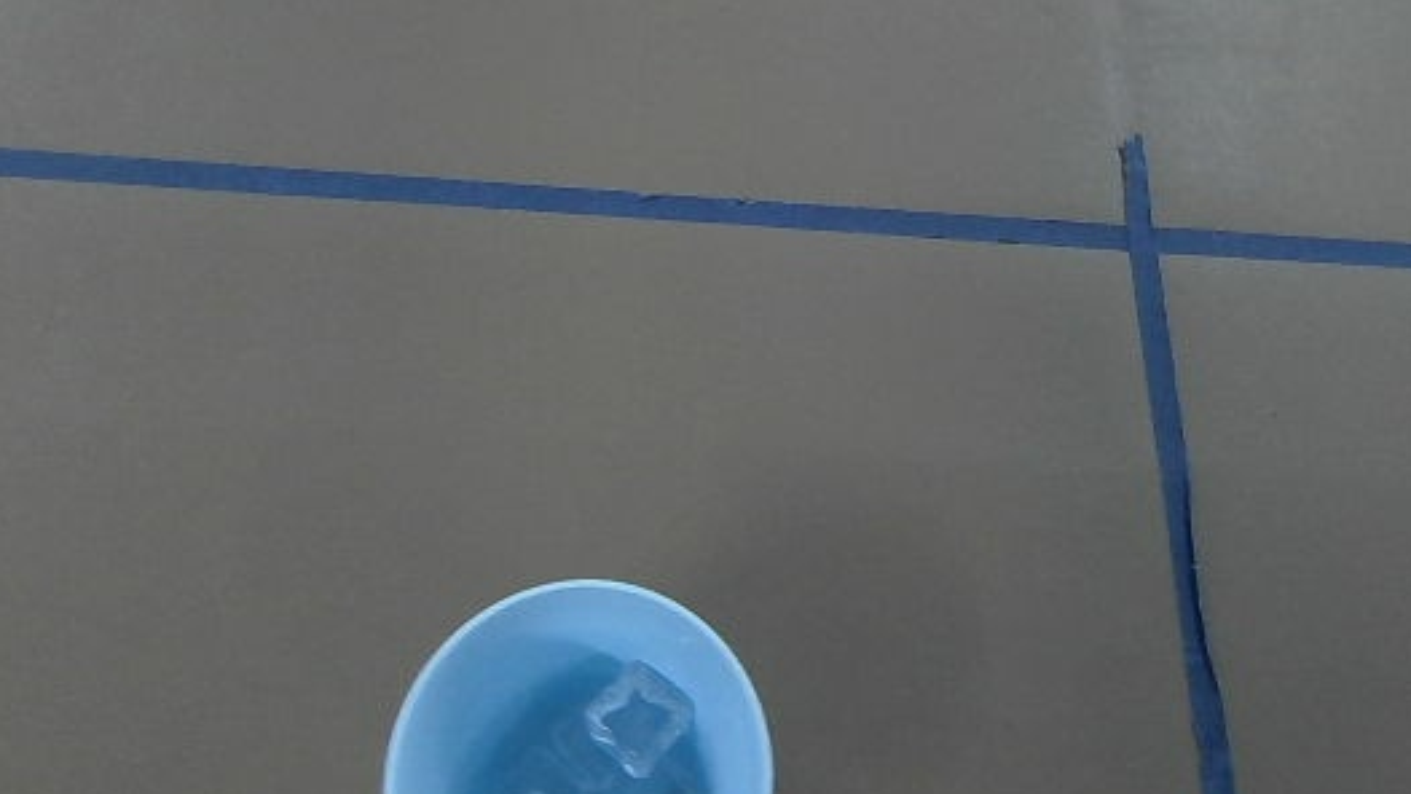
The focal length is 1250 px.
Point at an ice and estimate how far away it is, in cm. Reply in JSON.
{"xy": [642, 714], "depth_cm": 30.1}
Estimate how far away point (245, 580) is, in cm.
34.0
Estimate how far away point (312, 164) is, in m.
0.397
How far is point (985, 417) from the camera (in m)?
0.385
